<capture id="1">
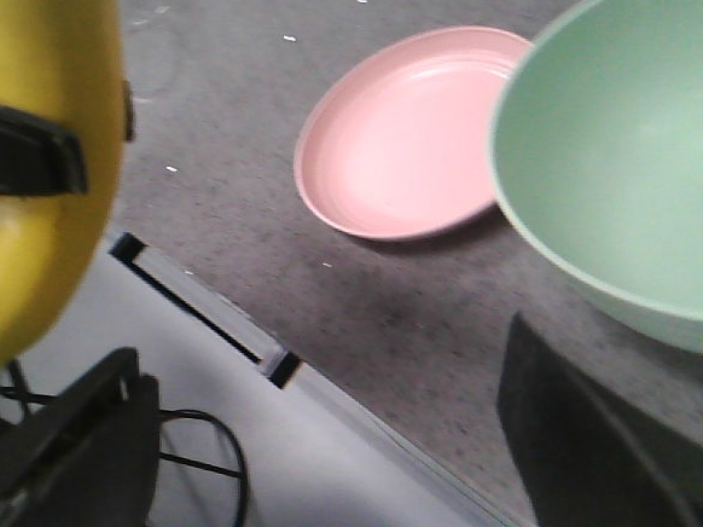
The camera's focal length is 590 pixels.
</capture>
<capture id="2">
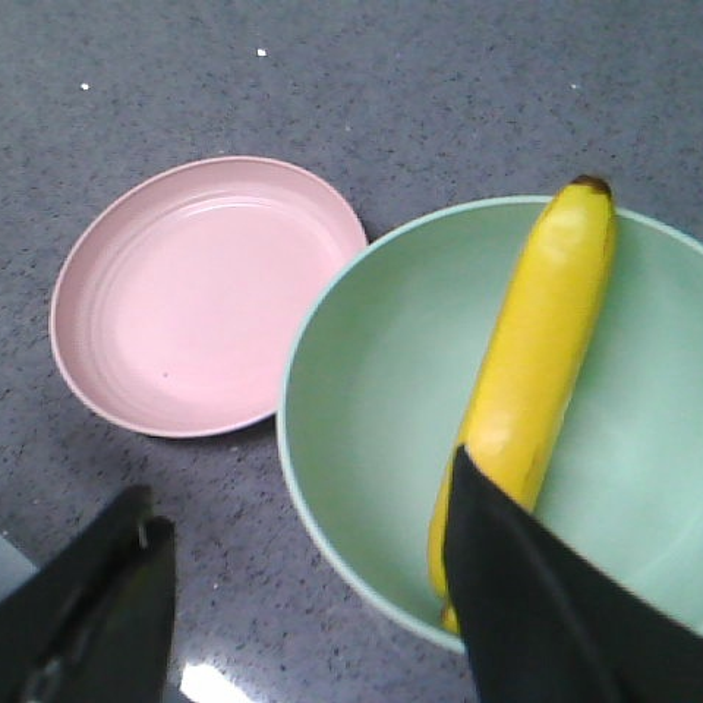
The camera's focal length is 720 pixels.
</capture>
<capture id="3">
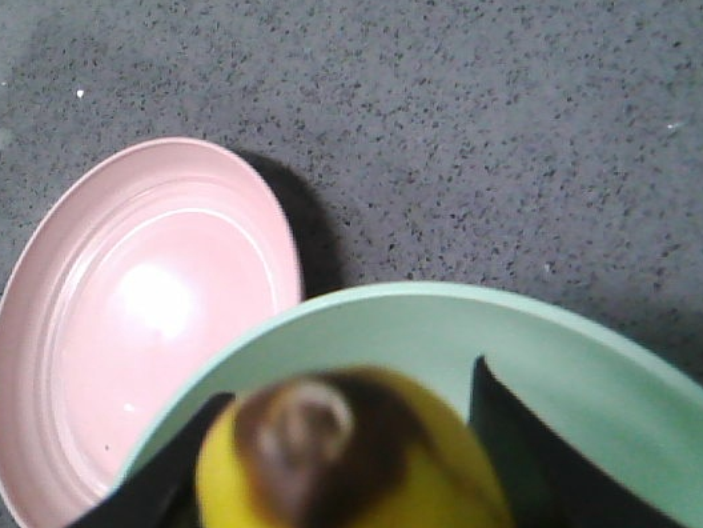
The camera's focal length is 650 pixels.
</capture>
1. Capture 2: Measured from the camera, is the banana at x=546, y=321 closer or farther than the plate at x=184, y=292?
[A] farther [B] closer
[B] closer
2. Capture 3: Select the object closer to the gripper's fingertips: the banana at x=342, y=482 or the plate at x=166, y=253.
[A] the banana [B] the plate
[A] the banana
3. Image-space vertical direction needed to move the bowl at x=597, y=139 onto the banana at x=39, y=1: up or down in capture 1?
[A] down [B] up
[B] up
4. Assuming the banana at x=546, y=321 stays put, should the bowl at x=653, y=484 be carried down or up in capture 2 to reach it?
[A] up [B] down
[A] up
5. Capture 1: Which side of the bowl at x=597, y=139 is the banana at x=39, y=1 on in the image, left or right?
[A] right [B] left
[B] left
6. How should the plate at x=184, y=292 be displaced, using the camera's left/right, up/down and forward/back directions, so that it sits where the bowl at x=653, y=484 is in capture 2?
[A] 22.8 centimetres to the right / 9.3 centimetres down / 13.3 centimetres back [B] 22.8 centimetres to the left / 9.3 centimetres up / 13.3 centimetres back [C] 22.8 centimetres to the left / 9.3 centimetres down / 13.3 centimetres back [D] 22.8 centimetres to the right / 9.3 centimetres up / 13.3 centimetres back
[A] 22.8 centimetres to the right / 9.3 centimetres down / 13.3 centimetres back
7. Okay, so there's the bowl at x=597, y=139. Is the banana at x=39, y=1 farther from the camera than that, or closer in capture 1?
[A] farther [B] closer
[B] closer
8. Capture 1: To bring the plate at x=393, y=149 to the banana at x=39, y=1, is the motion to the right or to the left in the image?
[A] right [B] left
[B] left
